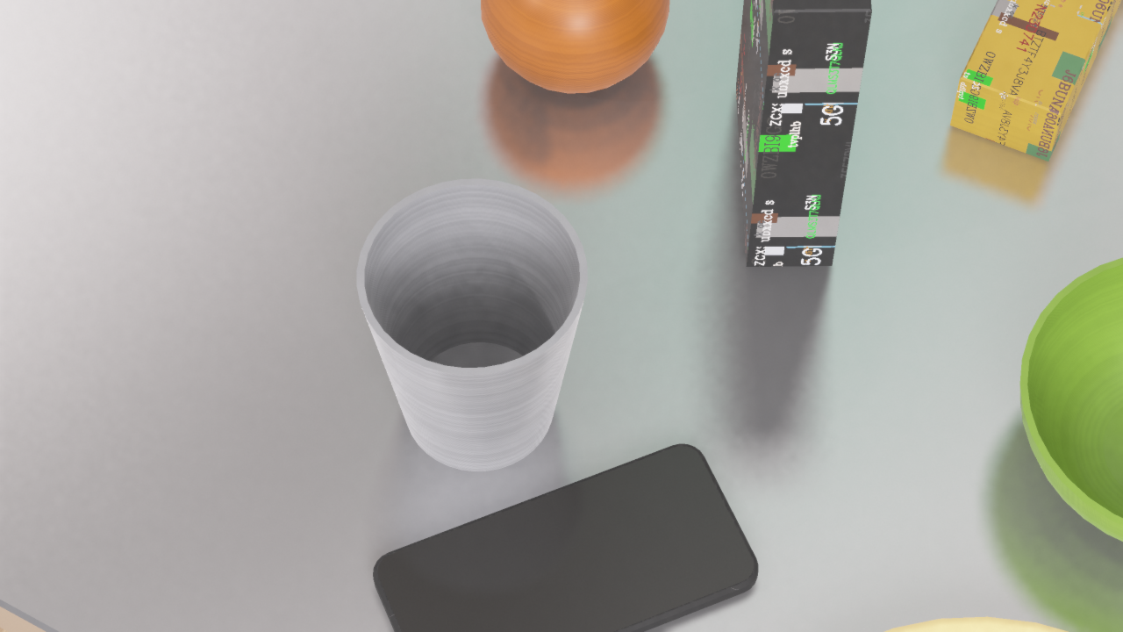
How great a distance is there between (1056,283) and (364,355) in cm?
29.9

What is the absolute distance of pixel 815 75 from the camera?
106.6 centimetres

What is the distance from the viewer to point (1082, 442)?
113.5 centimetres

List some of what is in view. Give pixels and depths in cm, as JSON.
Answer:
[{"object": "phone", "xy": [579, 556], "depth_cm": 110.5}]

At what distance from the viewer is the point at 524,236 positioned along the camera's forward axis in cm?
110.0

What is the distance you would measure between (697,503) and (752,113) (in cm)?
16.4

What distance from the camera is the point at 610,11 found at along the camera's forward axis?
117.6cm

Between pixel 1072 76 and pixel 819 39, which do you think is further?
pixel 1072 76

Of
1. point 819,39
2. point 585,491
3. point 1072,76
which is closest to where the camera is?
point 819,39

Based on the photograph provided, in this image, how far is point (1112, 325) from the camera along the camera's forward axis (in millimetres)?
1145

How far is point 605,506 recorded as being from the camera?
3.664 feet

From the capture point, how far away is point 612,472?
1.125 meters

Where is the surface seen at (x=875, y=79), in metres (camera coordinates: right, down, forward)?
(0.141, -0.107, 1.238)

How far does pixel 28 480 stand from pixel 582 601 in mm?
236

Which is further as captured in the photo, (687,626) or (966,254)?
(966,254)

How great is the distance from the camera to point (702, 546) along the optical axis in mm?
1107

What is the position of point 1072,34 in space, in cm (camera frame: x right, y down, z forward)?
(22.4, -12.3, 120.5)

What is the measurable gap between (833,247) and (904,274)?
0.117 ft
